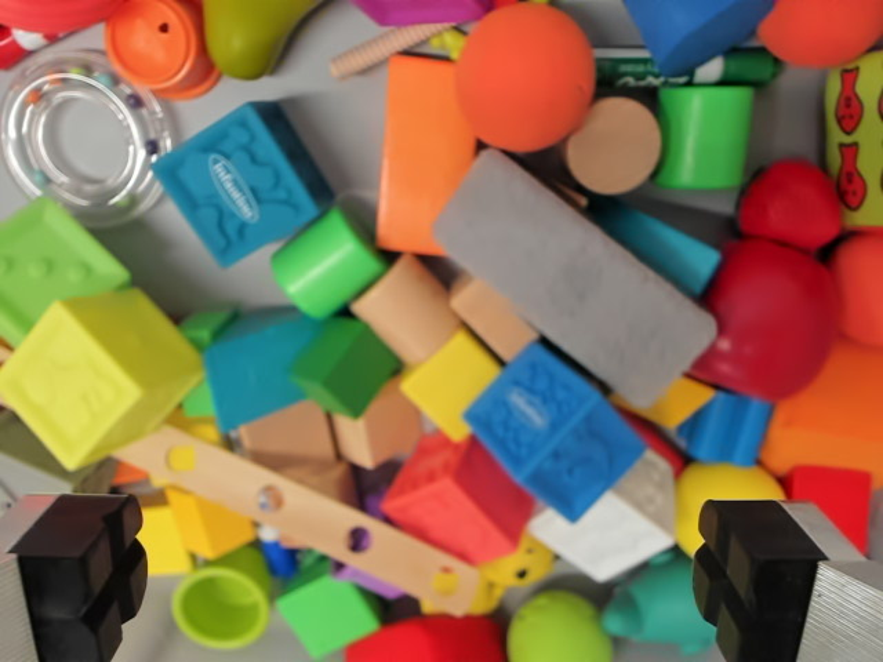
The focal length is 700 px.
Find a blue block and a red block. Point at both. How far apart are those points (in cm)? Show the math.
Blue block: pixel (555, 430), depth ≈ 30.4 cm
Red block: pixel (455, 499), depth ≈ 34.4 cm
Offset across the image ≈ 5.8 cm
Depth offset = 34.4 − 30.4 = 4.0 cm
Total distance = √(offset across the image² + depth offset²) = √(5.8² + 4.0²) = 7.0 cm
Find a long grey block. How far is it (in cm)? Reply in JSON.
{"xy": [573, 276], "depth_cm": 30.4}
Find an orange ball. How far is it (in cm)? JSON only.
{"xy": [526, 76], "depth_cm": 27.7}
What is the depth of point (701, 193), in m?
0.361
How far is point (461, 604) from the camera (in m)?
0.363
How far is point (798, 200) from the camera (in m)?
0.323
